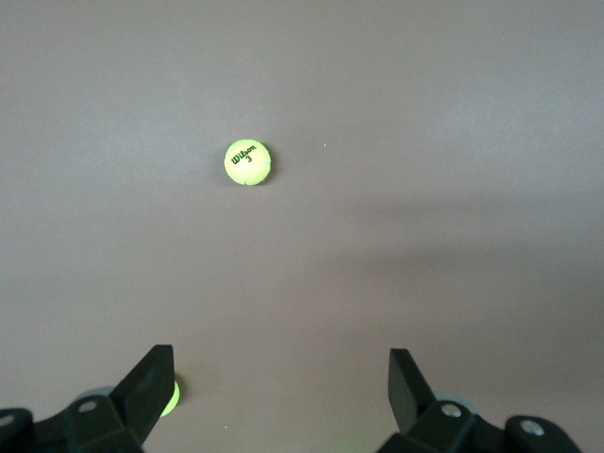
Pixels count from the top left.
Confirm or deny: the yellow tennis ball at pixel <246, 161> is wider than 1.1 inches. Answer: yes
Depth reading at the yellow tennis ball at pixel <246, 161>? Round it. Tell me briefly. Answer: I'd estimate 21 inches.
